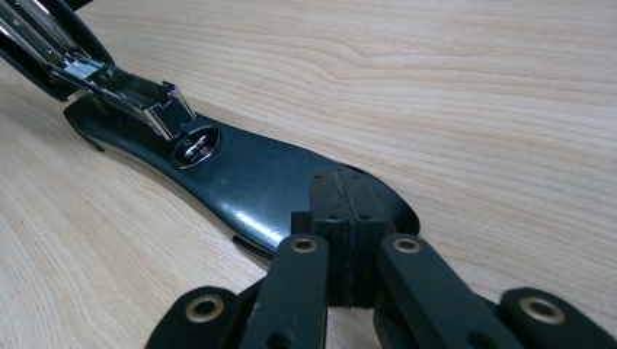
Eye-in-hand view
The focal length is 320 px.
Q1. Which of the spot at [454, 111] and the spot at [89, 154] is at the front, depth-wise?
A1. The spot at [454, 111].

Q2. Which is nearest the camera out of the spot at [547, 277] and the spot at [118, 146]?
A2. The spot at [547, 277].

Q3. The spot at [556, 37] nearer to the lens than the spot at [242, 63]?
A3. Yes.

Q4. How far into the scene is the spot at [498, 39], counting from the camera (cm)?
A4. 17.8 cm.

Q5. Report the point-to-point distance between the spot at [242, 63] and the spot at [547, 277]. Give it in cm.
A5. 21.4 cm.

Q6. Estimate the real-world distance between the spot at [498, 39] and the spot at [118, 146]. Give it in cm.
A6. 22.3 cm.

